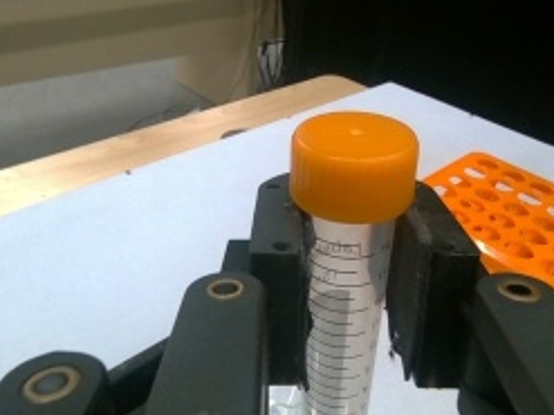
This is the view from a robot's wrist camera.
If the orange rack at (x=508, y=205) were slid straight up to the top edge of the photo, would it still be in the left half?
No

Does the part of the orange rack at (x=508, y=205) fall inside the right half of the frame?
Yes

